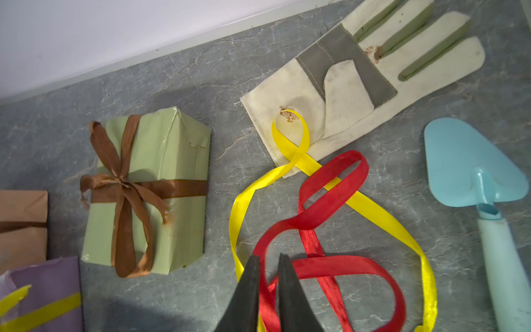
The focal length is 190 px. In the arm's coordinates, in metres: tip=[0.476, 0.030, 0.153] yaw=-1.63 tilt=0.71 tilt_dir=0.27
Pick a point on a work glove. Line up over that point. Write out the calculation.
Work glove: at (345, 86)
Going straight down, the gripper lands at: (297, 230)
Offset right in the picture ≈ 0.062 m
Offset up in the picture ≈ 0.163 m
Picture right, in the arm's axes = (cos(yaw), sin(yaw)) = (cos(-1.63), sin(-1.63)) = (-0.059, -0.998)
Picture up, in the arm's axes = (-sin(yaw), cos(yaw)) = (0.998, -0.059)
Move = offset right × picture right + offset up × picture up = 0.062 × (-0.059, -0.998) + 0.163 × (0.998, -0.059) = (0.159, -0.071) m
New position = tip + move = (0.476, 0.030) + (0.159, -0.071) = (0.635, -0.041) m
Distance to move = √(0.159² + (-0.071)²) = 0.174 m
Lined up before the move (within 0.02 m)? 0.174 ≥ 0.02, so no
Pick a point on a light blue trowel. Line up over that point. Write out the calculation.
Light blue trowel: at (471, 172)
Going straight down, the gripper lands at: (297, 230)
Offset right in the picture ≈ 0.168 m
Offset up in the picture ≈ 0.059 m
Picture right, in the arm's axes = (cos(yaw), sin(yaw)) = (cos(-1.63), sin(-1.63)) = (-0.059, -0.998)
Picture up, in the arm's axes = (-sin(yaw), cos(yaw)) = (0.998, -0.059)
Move = offset right × picture right + offset up × picture up = 0.168 × (-0.059, -0.998) + 0.059 × (0.998, -0.059) = (0.049, -0.171) m
New position = tip + move = (0.476, 0.030) + (0.049, -0.171) = (0.525, -0.141) m
Distance to move = √(0.049² + (-0.171)²) = 0.178 m
Lined up before the move (within 0.02 m)? 0.178 ≥ 0.02, so no
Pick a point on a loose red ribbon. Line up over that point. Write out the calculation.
Loose red ribbon: at (330, 198)
Going straight down, the gripper lands at: (297, 230)
Offset right in the picture ≈ 0.038 m
Offset up in the picture ≈ 0.035 m
Picture right, in the arm's axes = (cos(yaw), sin(yaw)) = (cos(-1.63), sin(-1.63)) = (-0.059, -0.998)
Picture up, in the arm's axes = (-sin(yaw), cos(yaw)) = (0.998, -0.059)
Move = offset right × picture right + offset up × picture up = 0.038 × (-0.059, -0.998) + 0.035 × (0.998, -0.059) = (0.033, -0.040) m
New position = tip + move = (0.476, 0.030) + (0.033, -0.040) = (0.509, -0.010) m
Distance to move = √(0.033² + (-0.040)²) = 0.052 m
Lined up before the move (within 0.02 m)? 0.052 ≥ 0.02, so no
